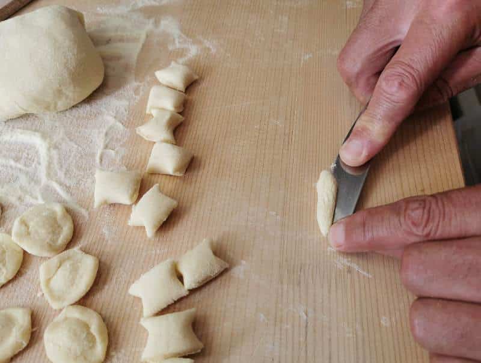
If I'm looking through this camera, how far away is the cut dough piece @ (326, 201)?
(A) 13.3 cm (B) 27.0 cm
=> B
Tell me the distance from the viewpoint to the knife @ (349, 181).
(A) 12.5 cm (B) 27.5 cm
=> B
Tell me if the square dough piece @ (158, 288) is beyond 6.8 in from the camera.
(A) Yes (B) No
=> A
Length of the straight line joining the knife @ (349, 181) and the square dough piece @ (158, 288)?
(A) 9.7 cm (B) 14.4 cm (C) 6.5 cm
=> A
